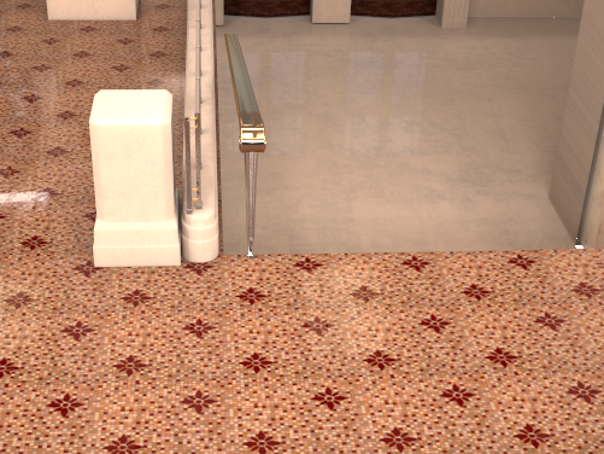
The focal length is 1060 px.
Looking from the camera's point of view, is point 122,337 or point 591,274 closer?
point 122,337

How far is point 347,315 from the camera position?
5.15 metres

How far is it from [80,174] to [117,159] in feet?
3.98

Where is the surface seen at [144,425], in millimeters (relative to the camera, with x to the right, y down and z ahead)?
(-661, 830, 4409)

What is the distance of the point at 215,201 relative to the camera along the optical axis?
18.6ft

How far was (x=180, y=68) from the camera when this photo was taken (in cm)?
779

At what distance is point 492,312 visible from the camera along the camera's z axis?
5.22 m

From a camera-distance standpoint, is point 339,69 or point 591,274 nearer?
point 591,274

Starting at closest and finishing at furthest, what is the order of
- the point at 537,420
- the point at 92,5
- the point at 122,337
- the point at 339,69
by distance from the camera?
the point at 537,420
the point at 122,337
the point at 92,5
the point at 339,69

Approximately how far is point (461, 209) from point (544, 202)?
103 centimetres

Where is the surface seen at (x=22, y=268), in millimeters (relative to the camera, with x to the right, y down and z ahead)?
(-1431, 214, 5415)

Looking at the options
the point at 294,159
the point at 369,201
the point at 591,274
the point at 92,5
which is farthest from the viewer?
the point at 294,159

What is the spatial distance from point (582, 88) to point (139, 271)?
7.26 metres

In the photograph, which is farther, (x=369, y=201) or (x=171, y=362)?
(x=369, y=201)

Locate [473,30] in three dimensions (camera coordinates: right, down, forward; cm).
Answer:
(277, -317, 1739)

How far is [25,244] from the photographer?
562 centimetres

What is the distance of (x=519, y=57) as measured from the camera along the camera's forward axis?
16.4 metres

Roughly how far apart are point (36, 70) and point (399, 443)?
14.8ft

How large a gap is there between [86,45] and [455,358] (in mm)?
4461

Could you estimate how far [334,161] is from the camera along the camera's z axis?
43.3 feet

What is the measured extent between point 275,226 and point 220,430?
24.3 ft

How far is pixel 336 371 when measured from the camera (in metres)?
4.77

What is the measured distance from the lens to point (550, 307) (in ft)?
17.3
